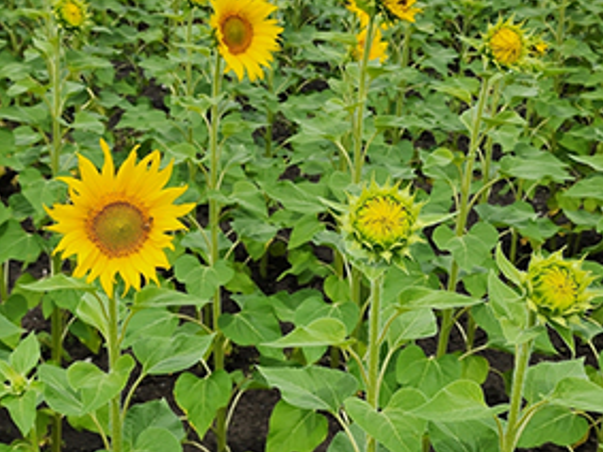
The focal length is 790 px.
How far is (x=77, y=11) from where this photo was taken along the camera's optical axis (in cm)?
311

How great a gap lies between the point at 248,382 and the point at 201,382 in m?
0.47

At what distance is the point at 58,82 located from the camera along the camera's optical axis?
10.2 feet

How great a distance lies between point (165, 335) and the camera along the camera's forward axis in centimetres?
210

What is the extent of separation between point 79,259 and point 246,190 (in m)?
1.18

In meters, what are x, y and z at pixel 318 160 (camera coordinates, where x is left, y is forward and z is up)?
(-0.07, 3.37, 0.28)

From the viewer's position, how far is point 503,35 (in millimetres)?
2640

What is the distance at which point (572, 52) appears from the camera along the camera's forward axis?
5.01 metres

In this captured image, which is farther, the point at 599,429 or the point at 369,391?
the point at 599,429

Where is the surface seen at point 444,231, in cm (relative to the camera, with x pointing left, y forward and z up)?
(-50, 281, -2)

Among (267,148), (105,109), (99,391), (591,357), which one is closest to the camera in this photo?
(99,391)

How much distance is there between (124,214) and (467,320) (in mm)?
2025

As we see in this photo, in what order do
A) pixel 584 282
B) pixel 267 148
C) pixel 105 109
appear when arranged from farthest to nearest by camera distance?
1. pixel 105 109
2. pixel 267 148
3. pixel 584 282

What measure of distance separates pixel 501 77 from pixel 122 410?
168cm

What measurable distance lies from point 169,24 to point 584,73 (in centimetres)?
299

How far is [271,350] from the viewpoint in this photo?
8.37 feet

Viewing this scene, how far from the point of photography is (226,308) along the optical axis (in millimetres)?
3439

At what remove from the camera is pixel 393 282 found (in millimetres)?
2473

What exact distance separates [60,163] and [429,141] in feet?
9.05

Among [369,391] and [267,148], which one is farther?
[267,148]

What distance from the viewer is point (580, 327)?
64.7 inches

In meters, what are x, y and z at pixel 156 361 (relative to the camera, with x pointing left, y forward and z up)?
(0.36, 1.96, -0.33)

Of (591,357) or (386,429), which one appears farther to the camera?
(591,357)
